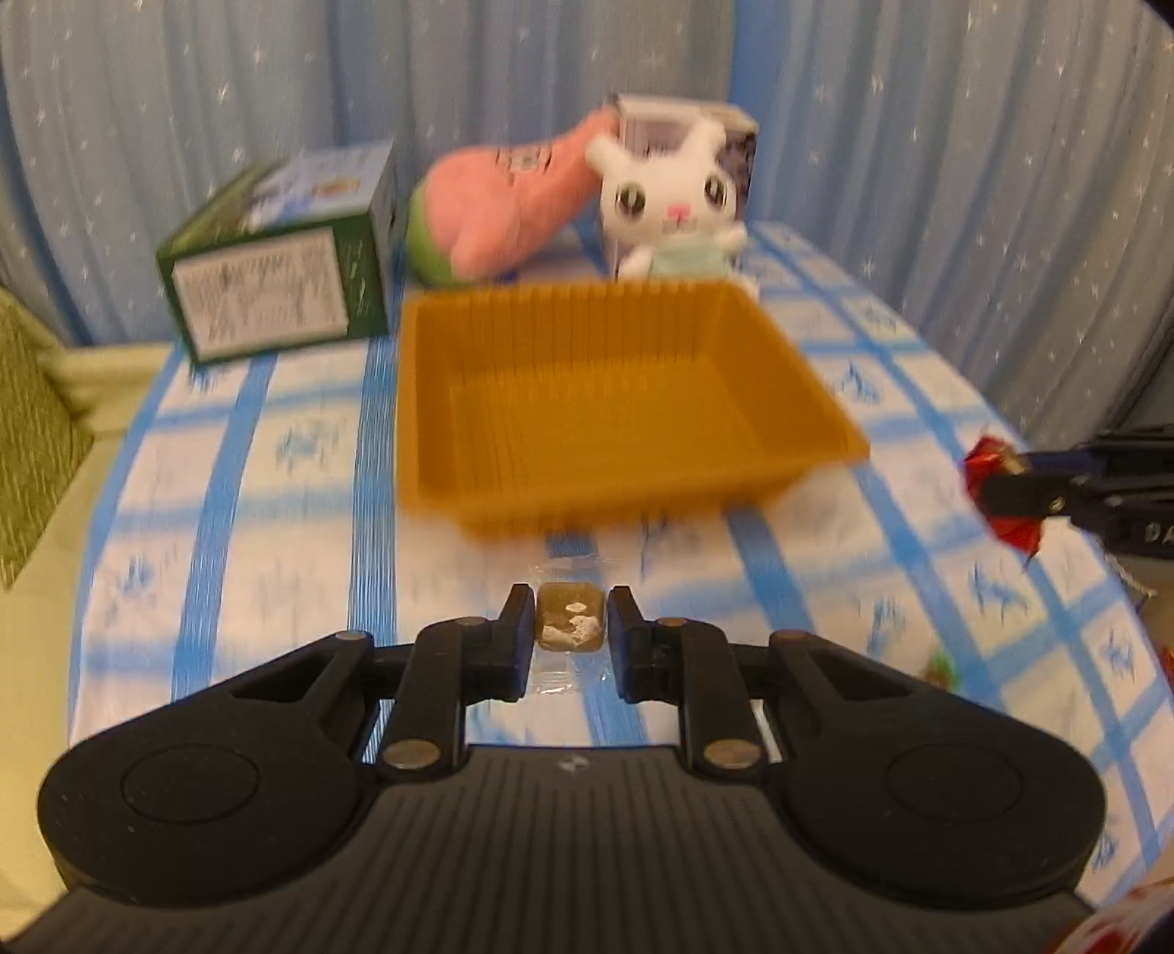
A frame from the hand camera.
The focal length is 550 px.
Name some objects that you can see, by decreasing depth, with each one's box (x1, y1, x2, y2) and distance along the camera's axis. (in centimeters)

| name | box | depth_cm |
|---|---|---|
| pink plush toy | [405, 108, 618, 285] | 45.3 |
| white box | [604, 94, 759, 277] | 43.3 |
| white bunny plush toy | [586, 117, 758, 298] | 42.1 |
| orange plastic basket | [396, 282, 868, 532] | 40.8 |
| green box | [157, 141, 403, 365] | 38.0 |

